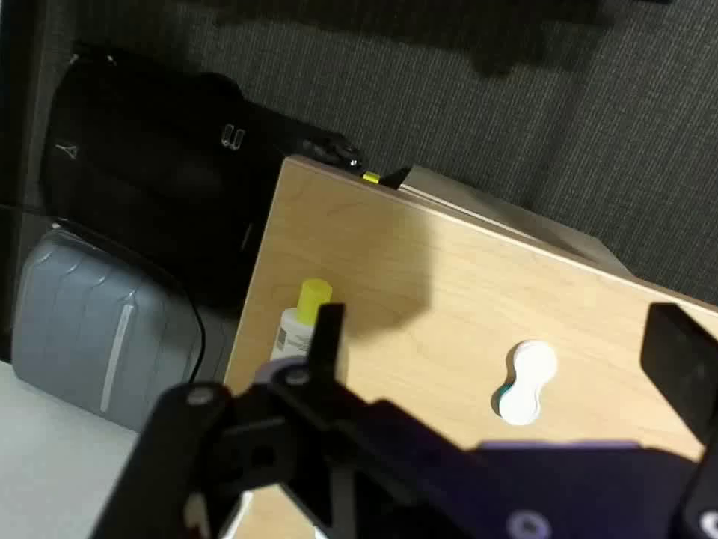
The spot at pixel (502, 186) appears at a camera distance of 44 in.
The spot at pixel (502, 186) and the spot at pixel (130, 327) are 31 in apart.
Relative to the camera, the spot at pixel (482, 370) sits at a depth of 16 in.
